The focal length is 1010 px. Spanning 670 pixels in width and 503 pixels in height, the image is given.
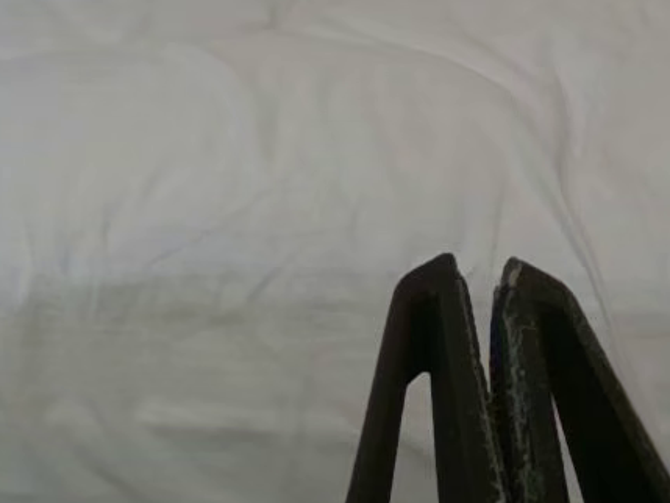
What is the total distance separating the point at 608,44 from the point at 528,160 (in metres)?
0.112

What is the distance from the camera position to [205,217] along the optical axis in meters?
0.407

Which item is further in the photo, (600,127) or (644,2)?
(644,2)

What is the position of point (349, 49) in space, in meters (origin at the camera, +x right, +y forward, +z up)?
(0.007, 0.492, 0.096)

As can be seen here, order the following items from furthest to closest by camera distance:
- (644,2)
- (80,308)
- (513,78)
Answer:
(644,2) → (513,78) → (80,308)

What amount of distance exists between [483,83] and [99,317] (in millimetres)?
197

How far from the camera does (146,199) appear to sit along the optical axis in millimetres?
416

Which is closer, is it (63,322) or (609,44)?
(63,322)

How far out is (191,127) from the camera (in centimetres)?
44.1

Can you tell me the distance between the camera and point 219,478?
16.47 inches

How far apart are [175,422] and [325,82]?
16.4 centimetres

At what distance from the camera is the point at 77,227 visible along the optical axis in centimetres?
41.3

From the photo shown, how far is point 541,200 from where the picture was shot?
0.398 m

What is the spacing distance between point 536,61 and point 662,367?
16.8 centimetres

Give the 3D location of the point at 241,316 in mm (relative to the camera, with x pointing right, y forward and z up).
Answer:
(-36, 399, -26)

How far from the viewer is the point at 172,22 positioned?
1.769 feet

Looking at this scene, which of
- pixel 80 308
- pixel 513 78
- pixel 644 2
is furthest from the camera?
pixel 644 2

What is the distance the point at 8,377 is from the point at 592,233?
0.240 m

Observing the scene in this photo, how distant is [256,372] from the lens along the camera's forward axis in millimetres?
402

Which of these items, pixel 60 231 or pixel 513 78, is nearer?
pixel 60 231

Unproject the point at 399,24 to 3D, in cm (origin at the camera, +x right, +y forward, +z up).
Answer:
(3.3, 52.2, 11.4)

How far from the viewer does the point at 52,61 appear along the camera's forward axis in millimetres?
503

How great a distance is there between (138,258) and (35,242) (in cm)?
4.3
